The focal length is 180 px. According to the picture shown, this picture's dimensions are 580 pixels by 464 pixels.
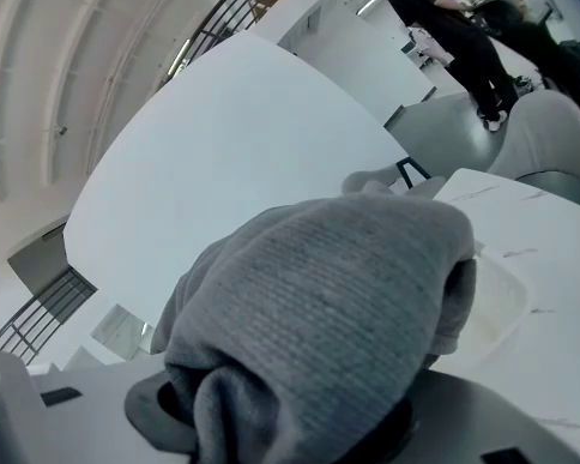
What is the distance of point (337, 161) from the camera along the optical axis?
49.47 inches

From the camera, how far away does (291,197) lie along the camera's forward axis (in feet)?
4.465

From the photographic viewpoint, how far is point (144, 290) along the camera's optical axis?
6.223ft

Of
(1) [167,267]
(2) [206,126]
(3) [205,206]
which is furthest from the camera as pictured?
(1) [167,267]

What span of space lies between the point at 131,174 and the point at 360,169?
192.7 cm

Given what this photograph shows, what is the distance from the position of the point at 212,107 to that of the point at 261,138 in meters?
0.424

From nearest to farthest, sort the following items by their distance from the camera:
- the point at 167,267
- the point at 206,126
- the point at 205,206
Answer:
the point at 206,126 < the point at 205,206 < the point at 167,267

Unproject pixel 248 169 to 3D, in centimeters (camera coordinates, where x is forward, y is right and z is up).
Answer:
(128.1, -29.3, 46.0)

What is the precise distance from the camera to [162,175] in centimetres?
128.8

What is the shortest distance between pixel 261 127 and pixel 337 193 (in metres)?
0.707

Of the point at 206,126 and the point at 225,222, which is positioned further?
the point at 225,222

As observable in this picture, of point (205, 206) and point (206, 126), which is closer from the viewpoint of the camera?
point (206, 126)

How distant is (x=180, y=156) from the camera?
1.232 meters

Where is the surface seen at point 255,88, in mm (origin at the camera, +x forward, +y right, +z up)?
(1066, -204, 981)

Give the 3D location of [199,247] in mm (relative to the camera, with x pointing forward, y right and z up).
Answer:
(1574, -853, -134)

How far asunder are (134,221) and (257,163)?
1397mm

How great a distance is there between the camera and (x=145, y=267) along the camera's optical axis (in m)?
1.726

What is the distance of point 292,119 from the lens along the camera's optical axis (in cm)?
115.3

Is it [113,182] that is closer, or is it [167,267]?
[113,182]

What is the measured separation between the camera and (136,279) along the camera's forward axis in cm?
182.7

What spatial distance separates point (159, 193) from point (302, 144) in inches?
49.13

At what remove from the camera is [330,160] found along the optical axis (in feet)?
4.115

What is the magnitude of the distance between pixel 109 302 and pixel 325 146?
153.66 inches
